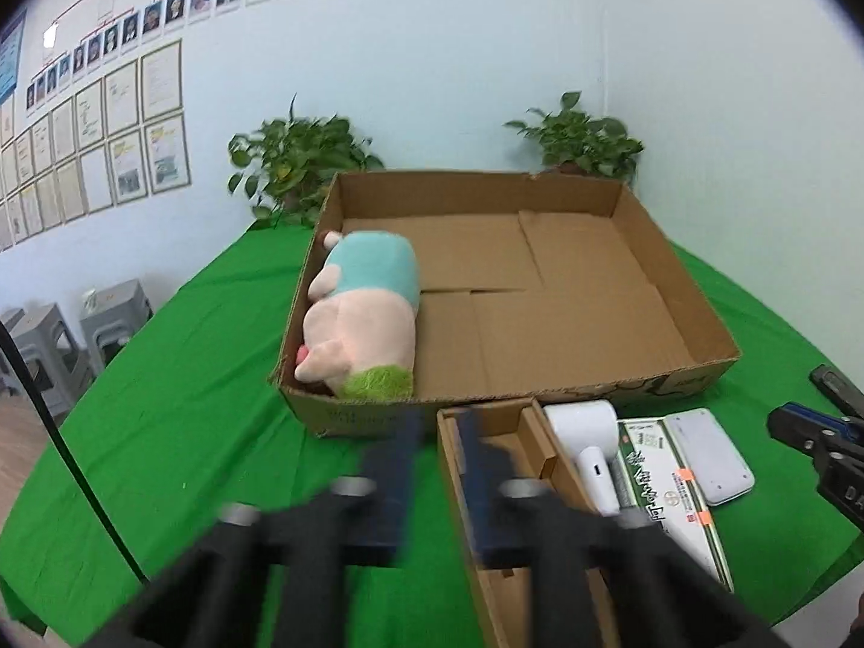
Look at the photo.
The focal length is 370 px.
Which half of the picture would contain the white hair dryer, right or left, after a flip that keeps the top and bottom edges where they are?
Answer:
left
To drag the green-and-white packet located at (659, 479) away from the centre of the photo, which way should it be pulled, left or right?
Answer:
right
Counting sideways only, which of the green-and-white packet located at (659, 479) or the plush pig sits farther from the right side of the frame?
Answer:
the plush pig
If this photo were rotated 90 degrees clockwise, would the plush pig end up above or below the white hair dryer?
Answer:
above
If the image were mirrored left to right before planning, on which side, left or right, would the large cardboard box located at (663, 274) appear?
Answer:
left
